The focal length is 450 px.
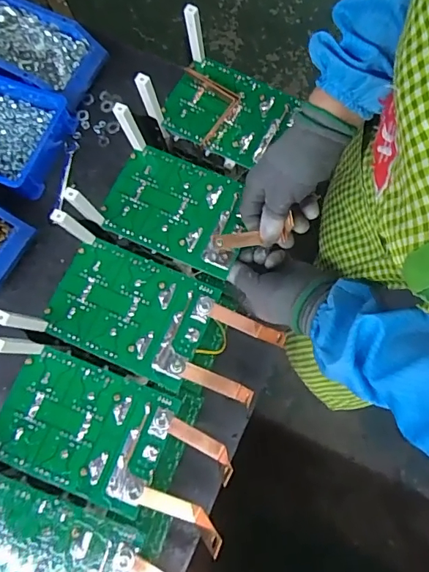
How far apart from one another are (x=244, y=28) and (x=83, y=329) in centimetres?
137.5

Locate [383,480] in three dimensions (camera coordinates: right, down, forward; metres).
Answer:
(0.450, 0.507, 1.243)

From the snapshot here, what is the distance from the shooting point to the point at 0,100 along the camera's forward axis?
673mm

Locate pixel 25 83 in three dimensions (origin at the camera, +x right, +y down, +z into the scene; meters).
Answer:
(-0.264, -0.286, 0.627)

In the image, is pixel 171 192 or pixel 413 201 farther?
pixel 171 192

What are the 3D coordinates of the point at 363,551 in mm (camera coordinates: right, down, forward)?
(385, 668, 1233)

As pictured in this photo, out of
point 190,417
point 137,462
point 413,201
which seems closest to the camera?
point 413,201

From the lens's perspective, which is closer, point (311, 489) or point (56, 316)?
point (56, 316)

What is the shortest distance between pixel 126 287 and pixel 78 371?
0.311 ft

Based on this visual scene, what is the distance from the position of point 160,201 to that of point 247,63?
1.148 metres

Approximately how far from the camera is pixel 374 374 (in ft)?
1.267

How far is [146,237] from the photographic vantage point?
1.671ft

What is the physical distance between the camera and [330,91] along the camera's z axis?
382mm

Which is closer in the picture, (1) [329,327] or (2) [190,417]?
(1) [329,327]

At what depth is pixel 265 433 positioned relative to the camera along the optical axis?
1.225 meters

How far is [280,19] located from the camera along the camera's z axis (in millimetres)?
1473

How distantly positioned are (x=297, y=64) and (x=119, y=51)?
3.047ft

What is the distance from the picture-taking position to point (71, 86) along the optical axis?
65.0cm

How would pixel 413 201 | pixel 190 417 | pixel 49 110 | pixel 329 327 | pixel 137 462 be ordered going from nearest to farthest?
pixel 413 201, pixel 329 327, pixel 137 462, pixel 190 417, pixel 49 110

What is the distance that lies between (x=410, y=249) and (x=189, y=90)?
0.384 meters

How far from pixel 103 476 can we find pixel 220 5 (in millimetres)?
1568

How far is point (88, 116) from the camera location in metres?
0.682

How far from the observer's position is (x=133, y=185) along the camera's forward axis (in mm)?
520
